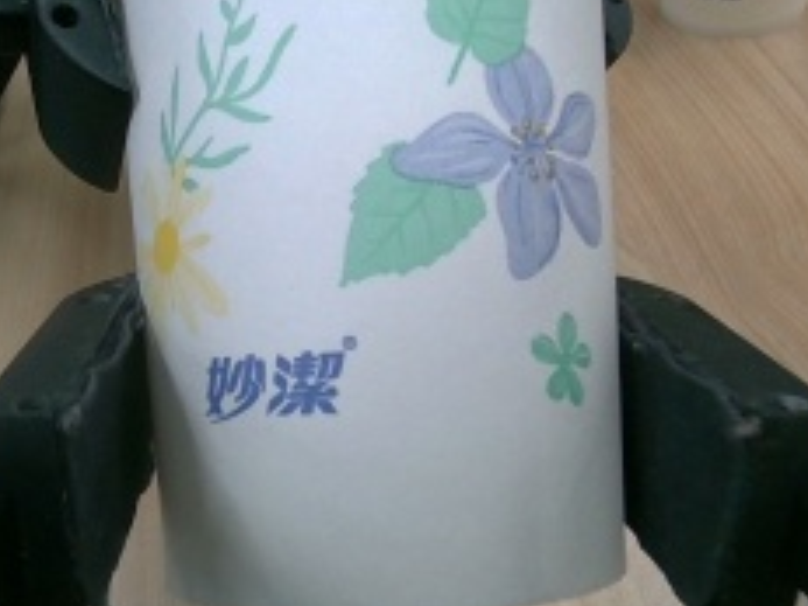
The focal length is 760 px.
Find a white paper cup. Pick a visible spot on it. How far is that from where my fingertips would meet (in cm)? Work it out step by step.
Where the fingertips would meet: pixel (366, 334), depth: about 11.2 cm
White paper cup: pixel (372, 180), depth: about 7.5 cm
Forward = object depth - fingertip depth = 7.5 - 11.2 = -3.7 cm
Right of the fingertips: about -0.2 cm
Down from the fingertips: about -1.7 cm
Total distance = sqrt(forward^2 + right^2 + down^2) = sqrt((-3.7)^2 + (-0.2)^2 + (-1.7)^2) = 4.1 cm
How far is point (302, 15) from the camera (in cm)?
7.6
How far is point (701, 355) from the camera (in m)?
0.078
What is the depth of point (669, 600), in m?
0.169
